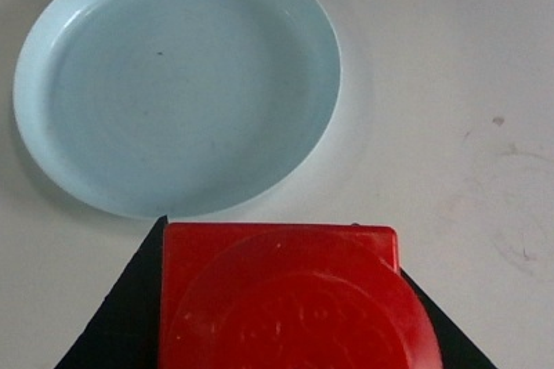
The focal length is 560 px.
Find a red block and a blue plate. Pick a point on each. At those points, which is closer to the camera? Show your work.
Red block: at (297, 330), depth ~ 6.0 cm
Blue plate: at (176, 78), depth ~ 32.4 cm
Compare the depths: 6.0 < 32.4
Closer to the camera: red block
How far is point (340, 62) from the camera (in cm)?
30.2
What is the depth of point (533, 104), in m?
0.304
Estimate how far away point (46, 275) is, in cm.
27.3
